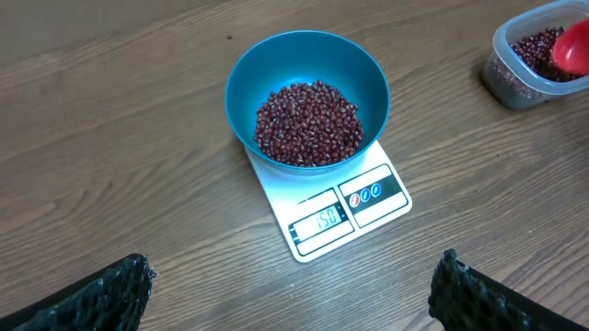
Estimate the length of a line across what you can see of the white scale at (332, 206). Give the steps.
Real size ≈ 15.1 cm
Edges: (272, 207), (386, 154)
Size in pixels = sqrt((386 - 272)^2 + (207 - 154)^2) = 126 px
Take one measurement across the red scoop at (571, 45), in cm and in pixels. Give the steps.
Real size ≈ 5.6 cm
Edges: (571, 27), (571, 73)
Size in pixels = 73 - 27 = 46 px
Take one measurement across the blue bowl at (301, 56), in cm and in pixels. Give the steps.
Real size ≈ 16.6 cm
Edges: (253, 46), (361, 153)
Size in pixels = sqrt((361 - 253)^2 + (153 - 46)^2) = 152 px
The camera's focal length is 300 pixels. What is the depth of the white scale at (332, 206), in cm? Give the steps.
Depth = focal length * real size / size in pixels = 300 * 15.1 / 126 = 36.0 cm
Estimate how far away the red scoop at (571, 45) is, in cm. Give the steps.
Depth = focal length * real size / size in pixels = 300 * 5.6 / 46 = 36.5 cm
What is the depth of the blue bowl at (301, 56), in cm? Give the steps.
Depth = focal length * real size / size in pixels = 300 * 16.6 / 152 = 32.8 cm
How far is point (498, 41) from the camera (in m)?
0.37
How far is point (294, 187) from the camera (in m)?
0.35
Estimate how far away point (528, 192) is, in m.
0.37
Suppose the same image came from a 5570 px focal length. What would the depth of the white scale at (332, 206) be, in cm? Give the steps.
Depth = focal length * real size / size in pixels = 5570 * 15.1 / 126 = 667.5 cm
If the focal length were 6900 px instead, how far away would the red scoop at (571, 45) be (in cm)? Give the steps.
Depth = focal length * real size / size in pixels = 6900 * 5.6 / 46 = 840.0 cm
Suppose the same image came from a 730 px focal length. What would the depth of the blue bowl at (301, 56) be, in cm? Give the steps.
Depth = focal length * real size / size in pixels = 730 * 16.6 / 152 = 79.7 cm
